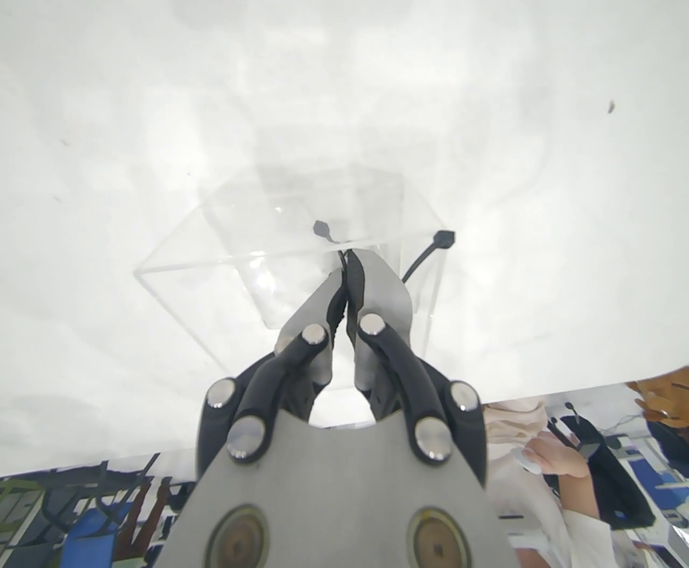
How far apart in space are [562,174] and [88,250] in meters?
0.216

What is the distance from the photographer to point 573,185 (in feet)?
0.359

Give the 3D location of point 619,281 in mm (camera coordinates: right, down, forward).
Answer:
(174, 7, 157)

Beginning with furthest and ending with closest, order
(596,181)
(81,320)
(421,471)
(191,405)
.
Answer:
(191,405) → (81,320) → (596,181) → (421,471)

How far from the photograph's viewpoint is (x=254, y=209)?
104mm

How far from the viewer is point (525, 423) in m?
0.866

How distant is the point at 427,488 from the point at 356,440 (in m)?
0.019

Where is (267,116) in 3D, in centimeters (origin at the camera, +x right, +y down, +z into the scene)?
(-2.8, -5.2, 8.2)

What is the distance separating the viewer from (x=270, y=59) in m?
0.072

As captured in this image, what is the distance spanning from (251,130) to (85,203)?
0.076 meters

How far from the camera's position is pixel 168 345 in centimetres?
16.2

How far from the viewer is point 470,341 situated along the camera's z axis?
190 mm

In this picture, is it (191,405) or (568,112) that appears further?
(191,405)

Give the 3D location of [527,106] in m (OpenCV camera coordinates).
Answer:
(0.064, -0.059, 0.087)

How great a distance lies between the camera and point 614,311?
0.179 m

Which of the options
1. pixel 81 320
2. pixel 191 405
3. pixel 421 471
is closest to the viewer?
pixel 421 471

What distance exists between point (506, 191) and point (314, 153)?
85 millimetres

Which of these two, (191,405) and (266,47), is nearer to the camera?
(266,47)

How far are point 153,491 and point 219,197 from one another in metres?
6.063

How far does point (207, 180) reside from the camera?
0.308ft

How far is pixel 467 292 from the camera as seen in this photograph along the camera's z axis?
0.500 feet

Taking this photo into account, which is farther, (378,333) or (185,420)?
(185,420)

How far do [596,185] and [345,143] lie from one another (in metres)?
0.115
